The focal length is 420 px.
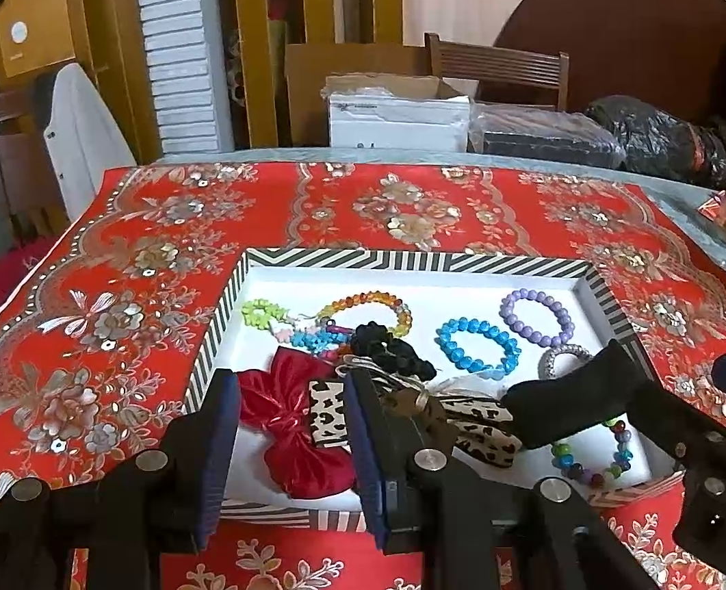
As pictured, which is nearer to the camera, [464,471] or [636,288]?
[464,471]

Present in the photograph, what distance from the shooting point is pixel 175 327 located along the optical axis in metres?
0.33

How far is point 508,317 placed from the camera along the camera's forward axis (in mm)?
351

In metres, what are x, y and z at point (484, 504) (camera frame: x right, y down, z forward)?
(0.023, 0.038, 0.068)

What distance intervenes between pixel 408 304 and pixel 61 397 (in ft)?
0.98

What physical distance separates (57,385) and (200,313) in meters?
0.14

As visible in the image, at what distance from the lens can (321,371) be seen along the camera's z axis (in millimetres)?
274

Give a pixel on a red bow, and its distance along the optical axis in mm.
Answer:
[293, 429], 241 mm

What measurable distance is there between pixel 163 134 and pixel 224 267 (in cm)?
92.9

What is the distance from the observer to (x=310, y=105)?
1002 mm

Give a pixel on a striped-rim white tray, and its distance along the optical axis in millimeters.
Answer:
(423, 263), 369 millimeters

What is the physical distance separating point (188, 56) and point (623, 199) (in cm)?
107.5

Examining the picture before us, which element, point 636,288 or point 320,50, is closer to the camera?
point 636,288

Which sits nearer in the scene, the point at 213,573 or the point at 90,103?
the point at 213,573

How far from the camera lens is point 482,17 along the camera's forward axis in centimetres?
98.4

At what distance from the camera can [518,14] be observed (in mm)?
949

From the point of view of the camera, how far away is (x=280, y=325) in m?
0.34

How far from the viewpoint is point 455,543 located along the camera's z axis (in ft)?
0.19

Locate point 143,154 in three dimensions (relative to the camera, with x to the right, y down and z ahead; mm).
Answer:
(-639, -417, 1070)
